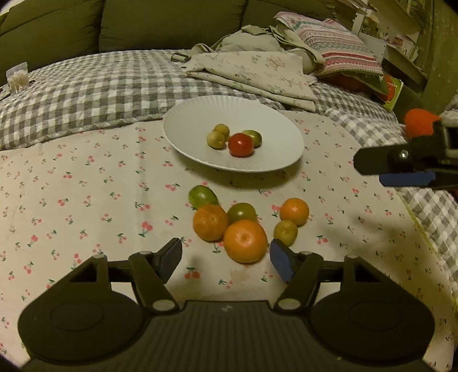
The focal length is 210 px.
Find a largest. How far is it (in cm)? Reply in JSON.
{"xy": [245, 241], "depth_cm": 19.0}
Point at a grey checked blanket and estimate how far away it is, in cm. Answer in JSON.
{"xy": [86, 91], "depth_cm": 30.4}
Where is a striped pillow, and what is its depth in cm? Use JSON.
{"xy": [335, 46], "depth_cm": 49.4}
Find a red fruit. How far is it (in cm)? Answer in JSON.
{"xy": [241, 144], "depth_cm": 29.3}
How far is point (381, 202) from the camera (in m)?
0.28
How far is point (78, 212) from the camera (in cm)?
21.1
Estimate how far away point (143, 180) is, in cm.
25.7
